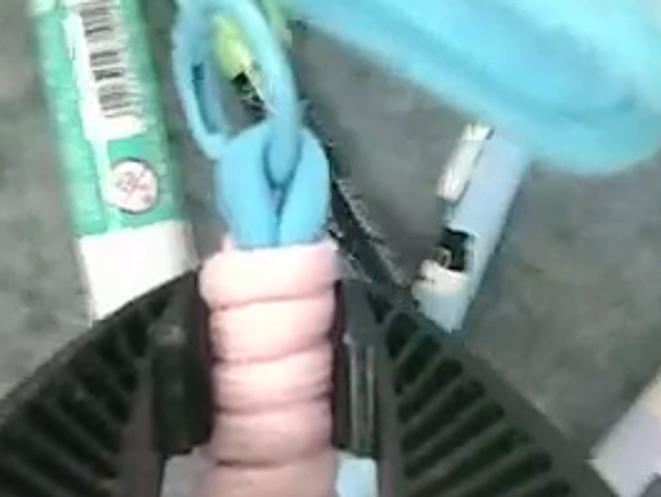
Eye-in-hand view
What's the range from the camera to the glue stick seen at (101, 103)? Roughly 21.5cm.
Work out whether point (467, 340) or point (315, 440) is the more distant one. Point (467, 340).
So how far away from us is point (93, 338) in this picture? Roughly 11.7cm.
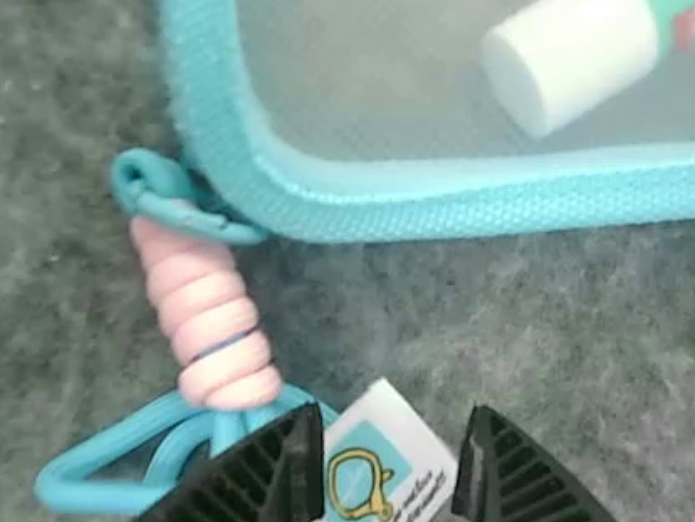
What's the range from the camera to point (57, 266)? Roughly 14.1cm.
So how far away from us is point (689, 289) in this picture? Roughly 15.0cm.
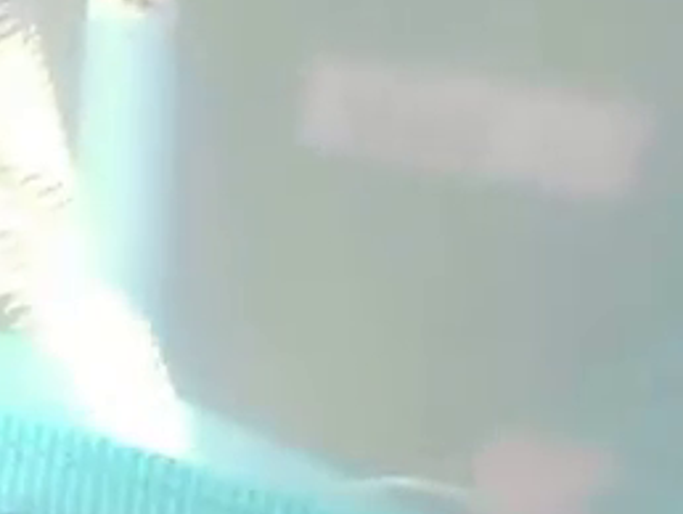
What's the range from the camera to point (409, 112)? Roughly 18.3cm.
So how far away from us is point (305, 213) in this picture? Roughly 17.5cm.
